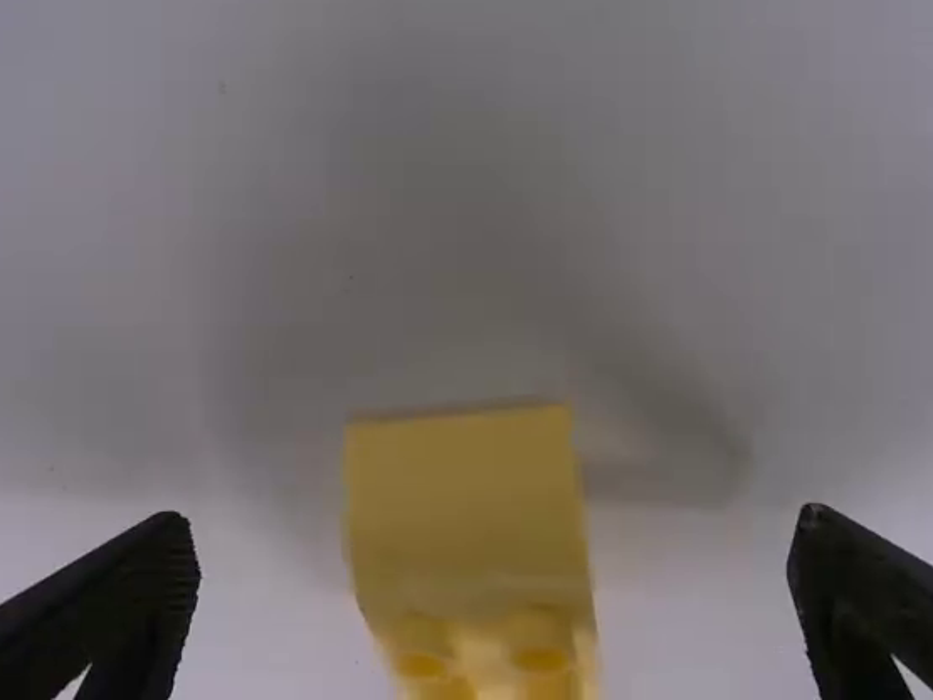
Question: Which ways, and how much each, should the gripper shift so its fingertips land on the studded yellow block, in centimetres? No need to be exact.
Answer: 0 cm left, 1 cm up, 0 cm back.

